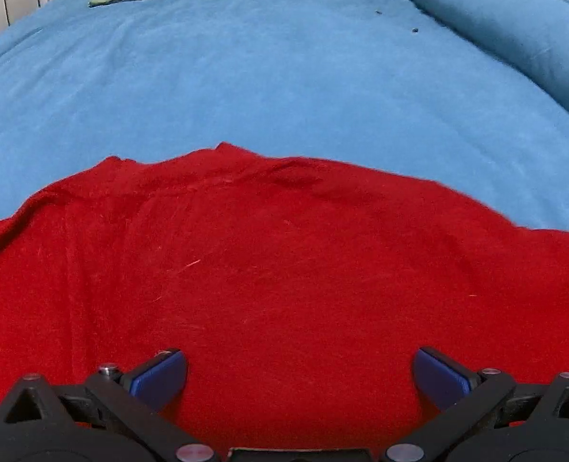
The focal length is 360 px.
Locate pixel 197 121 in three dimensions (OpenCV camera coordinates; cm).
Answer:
(-6.8, -8.5, 26.0)

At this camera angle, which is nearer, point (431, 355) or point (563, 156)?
point (431, 355)

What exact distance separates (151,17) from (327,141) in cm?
50.8

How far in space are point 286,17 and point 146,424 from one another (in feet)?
1.960

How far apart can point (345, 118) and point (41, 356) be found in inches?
10.28

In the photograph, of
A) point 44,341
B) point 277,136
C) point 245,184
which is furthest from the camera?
point 277,136

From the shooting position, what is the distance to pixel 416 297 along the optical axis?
15.4 cm

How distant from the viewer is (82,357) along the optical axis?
0.124 metres

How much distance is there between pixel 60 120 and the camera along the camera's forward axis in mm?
268

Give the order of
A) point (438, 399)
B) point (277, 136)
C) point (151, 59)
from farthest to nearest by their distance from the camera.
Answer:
1. point (151, 59)
2. point (277, 136)
3. point (438, 399)

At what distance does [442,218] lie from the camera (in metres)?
0.189

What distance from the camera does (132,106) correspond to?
0.279 meters

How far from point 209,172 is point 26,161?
0.163m

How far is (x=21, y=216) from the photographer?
0.176 meters

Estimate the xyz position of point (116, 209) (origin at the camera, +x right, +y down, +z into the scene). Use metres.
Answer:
(-0.094, -0.014, 0.184)

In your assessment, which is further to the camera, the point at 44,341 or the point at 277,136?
the point at 277,136

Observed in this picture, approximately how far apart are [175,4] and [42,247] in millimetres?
662

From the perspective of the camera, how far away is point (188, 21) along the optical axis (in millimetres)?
491

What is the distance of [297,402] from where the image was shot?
0.392ft

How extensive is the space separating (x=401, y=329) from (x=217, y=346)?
0.078 m

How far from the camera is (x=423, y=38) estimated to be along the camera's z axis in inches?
19.71

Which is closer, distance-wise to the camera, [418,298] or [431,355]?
[431,355]

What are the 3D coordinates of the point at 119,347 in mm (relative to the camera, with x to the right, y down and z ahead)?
(-69, 47, 131)
